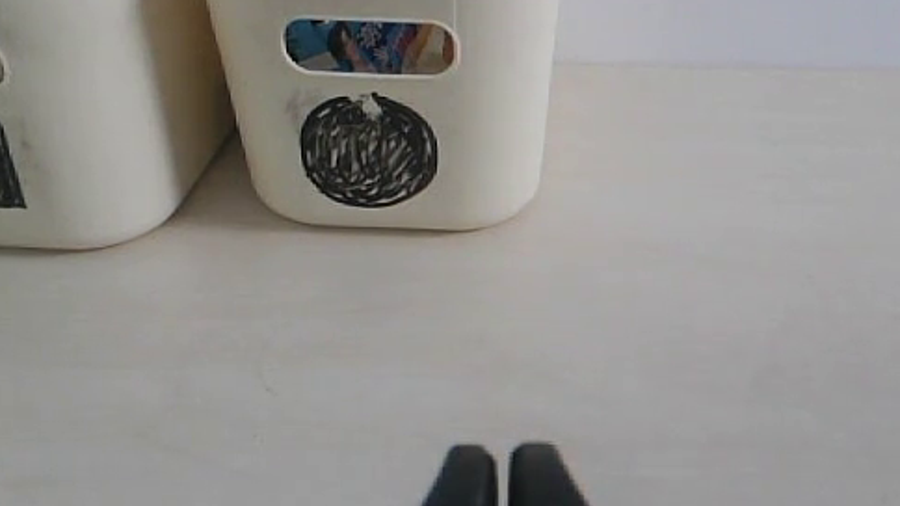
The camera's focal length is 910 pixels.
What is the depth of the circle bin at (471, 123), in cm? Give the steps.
True size ~ 15.8 cm
Edge pixels: (218, 42), (555, 42)
Apparent size = 555 - 218 = 337 px
Depth = focal length * true size / apparent size = 910 * 15.8 / 337 = 42.7 cm
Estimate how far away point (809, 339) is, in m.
0.416
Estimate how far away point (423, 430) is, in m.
0.366
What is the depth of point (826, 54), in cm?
65.3
